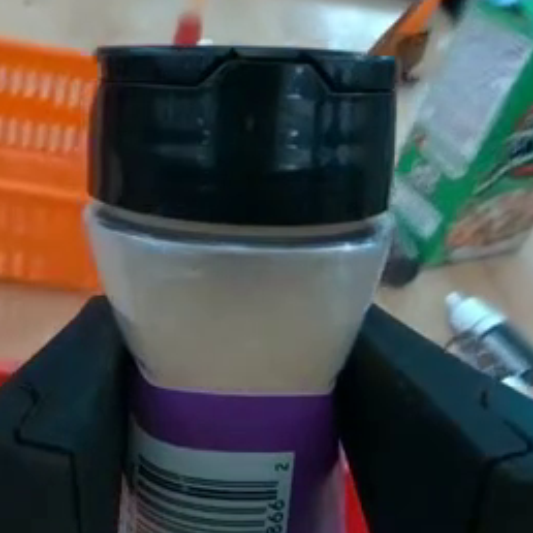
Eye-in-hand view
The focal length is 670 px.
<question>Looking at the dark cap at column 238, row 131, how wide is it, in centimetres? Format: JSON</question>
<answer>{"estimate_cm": 1.9}</answer>
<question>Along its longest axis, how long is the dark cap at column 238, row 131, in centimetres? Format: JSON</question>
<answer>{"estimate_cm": 3.6}</answer>
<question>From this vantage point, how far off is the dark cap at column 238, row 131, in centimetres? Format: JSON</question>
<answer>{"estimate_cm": 7.3}</answer>
